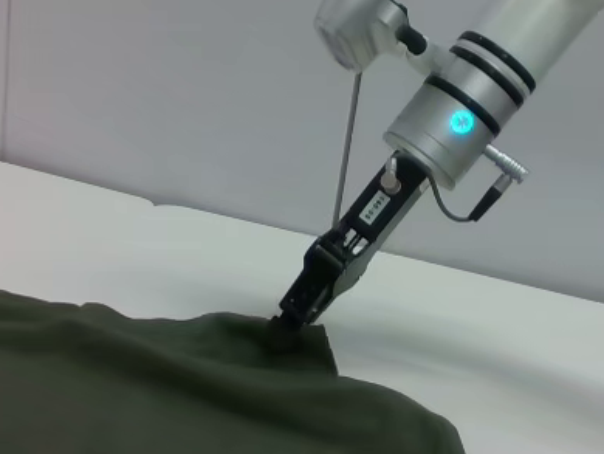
[request] Say whether the spot at 90,68 is located less than 130 cm from the camera that shot this. (Y/N)
[reply] Y
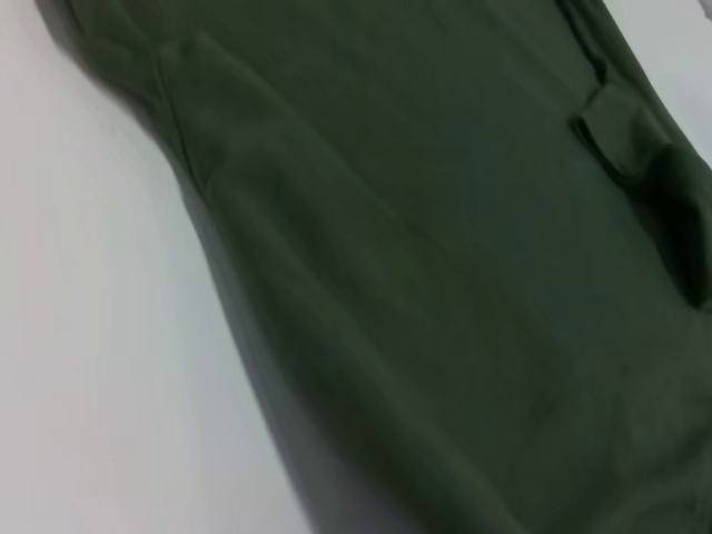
[request] Say whether the spot at 58,292 is located less than 40 cm from the camera that shot this. (Y/N)
[reply] Y
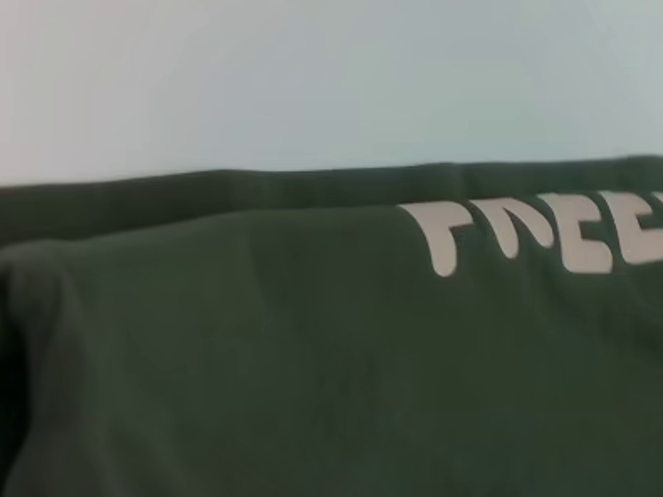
[request] Say whether the spot at 558,336 is located less than 60 cm from the camera that shot this. (Y/N)
[reply] Y
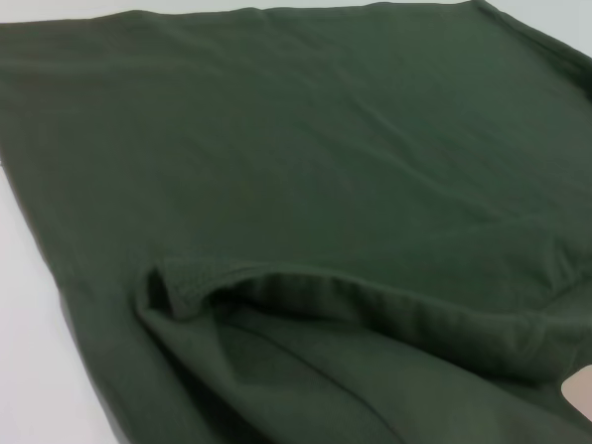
[request] Say whether the spot at 547,119 is located less than 20 cm from the camera that shot this. (Y/N)
[reply] N
